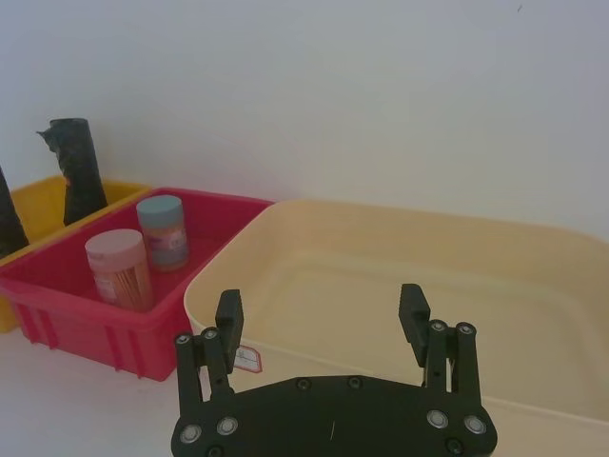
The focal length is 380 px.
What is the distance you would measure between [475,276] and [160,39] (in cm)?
45.2

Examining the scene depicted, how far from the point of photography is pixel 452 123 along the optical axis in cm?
36.7

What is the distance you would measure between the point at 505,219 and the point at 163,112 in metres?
0.423

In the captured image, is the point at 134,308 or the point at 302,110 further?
the point at 302,110

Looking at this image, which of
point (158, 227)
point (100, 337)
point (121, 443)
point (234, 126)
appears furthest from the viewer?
point (234, 126)

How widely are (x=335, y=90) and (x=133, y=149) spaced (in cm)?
29.9

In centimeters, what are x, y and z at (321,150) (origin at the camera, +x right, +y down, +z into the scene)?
(1.7, -8.9, 42.7)

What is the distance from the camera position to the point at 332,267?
1.481ft

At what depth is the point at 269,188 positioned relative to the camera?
1.541ft

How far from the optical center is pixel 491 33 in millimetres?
327

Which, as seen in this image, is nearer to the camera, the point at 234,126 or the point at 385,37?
the point at 385,37

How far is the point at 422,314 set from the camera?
0.158 meters

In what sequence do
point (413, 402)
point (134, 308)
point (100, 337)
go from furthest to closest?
point (134, 308) → point (100, 337) → point (413, 402)

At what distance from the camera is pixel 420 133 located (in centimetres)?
38.2

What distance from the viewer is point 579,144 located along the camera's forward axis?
0.332m

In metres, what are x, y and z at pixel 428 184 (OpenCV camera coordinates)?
(0.131, -0.047, 0.399)

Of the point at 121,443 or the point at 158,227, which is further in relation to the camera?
the point at 158,227

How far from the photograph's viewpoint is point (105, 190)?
530 mm

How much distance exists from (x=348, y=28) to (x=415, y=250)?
246 millimetres

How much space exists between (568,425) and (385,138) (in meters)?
0.293

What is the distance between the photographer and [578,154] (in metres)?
0.336

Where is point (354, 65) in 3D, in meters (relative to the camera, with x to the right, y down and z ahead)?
(0.049, -0.166, 0.377)

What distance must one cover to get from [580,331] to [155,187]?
1.716ft
